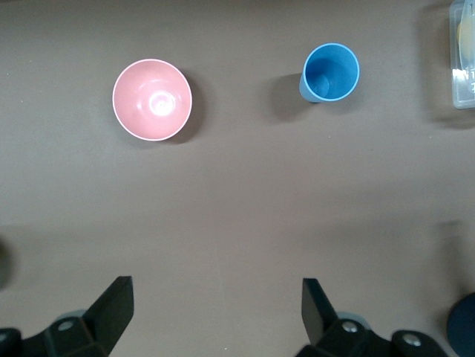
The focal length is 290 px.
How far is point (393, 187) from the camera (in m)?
0.541
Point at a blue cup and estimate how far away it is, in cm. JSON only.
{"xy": [330, 74], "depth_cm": 49.9}
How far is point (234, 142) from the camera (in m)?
0.539
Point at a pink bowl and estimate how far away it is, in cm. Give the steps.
Location: (152, 92)
Opposite edges: (152, 59), (152, 140)
Span in the image = 140 - 59 = 81 px
Real span ≈ 13.5 cm
Distance = focal length * real span / span in the image = 290 * 13.5 / 81 = 48.3 cm
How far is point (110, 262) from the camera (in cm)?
56.9
